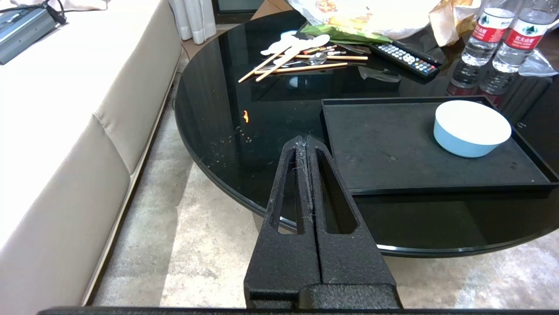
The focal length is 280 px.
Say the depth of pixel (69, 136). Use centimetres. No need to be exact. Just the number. 62
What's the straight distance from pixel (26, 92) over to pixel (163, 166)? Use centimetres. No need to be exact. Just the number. 47
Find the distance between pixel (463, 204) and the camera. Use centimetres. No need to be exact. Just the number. 43
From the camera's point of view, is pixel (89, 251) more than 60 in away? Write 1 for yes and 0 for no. 0
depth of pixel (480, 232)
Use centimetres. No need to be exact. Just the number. 40
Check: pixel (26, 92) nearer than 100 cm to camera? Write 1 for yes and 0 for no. 1
